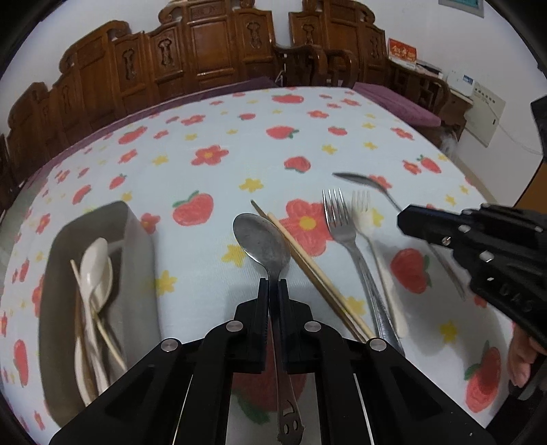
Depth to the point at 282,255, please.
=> 15.6 cm
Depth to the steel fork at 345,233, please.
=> 19.8 cm
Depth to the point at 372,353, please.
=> 6.1 cm
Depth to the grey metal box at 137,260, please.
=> 14.5 cm
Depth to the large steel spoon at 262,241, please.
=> 16.1 cm
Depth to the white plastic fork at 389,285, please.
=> 16.5 cm
